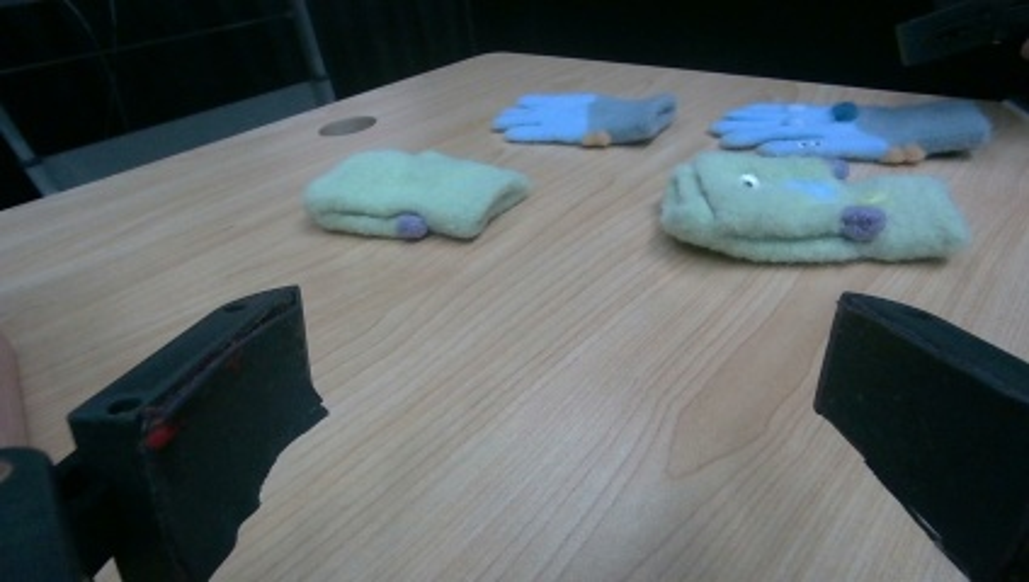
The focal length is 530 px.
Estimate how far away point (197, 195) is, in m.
0.36
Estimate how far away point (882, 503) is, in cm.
13.3
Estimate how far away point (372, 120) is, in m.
0.46
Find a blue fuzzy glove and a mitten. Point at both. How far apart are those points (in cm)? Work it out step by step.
Blue fuzzy glove: pixel (590, 120), depth ≈ 36.0 cm
Mitten: pixel (845, 129), depth ≈ 29.9 cm
Offset across the image ≈ 13.9 cm
Depth offset = 36.0 - 29.9 = 6.1 cm
Total distance = √(offset across the image² + depth offset²) = √(13.9² + 6.1²) = 15.2 cm
